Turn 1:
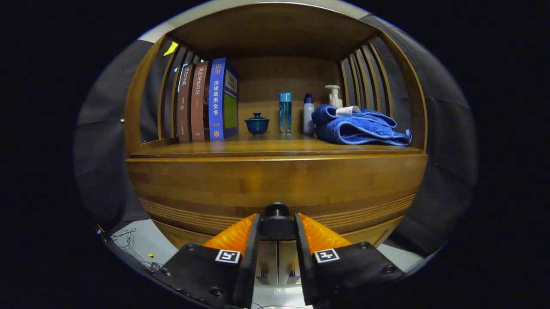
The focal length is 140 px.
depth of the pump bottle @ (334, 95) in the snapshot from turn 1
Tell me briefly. 369 mm.
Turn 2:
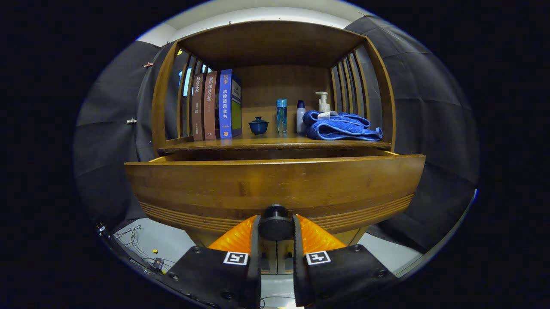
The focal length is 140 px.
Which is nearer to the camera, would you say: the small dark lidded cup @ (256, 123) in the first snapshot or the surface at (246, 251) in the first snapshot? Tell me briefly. Should be the surface at (246, 251) in the first snapshot.
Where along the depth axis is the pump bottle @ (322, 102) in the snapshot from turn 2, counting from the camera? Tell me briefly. Roughly 462 mm from the viewpoint.
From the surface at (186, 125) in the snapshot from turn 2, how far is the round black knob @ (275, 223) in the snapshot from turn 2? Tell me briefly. Best guess: 426 mm.
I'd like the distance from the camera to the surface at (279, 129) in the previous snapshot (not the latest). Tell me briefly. About 477 mm.
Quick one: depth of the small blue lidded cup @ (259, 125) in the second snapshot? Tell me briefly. Estimated at 456 mm.
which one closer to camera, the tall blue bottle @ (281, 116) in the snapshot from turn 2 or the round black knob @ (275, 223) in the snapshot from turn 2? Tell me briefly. Going with the round black knob.
